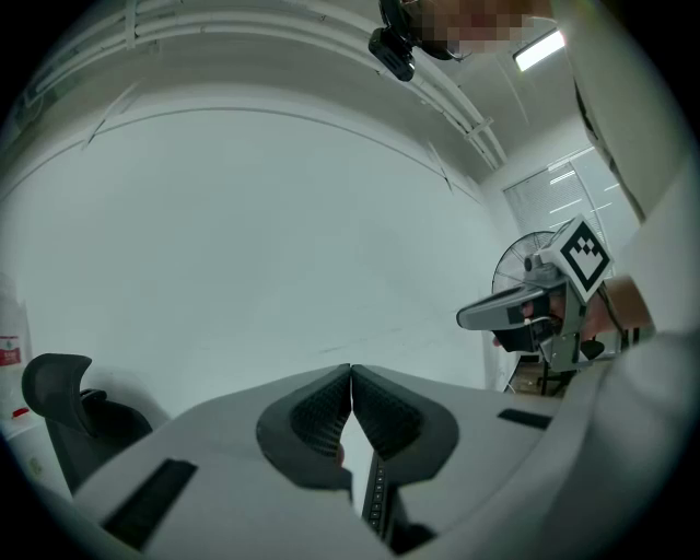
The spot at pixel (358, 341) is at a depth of 49.6 centimetres.
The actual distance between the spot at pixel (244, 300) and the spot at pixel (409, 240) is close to 66.2 centimetres.
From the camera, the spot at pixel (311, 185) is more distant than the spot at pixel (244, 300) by 15.0 centimetres.
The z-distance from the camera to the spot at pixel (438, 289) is 71.4 centimetres.
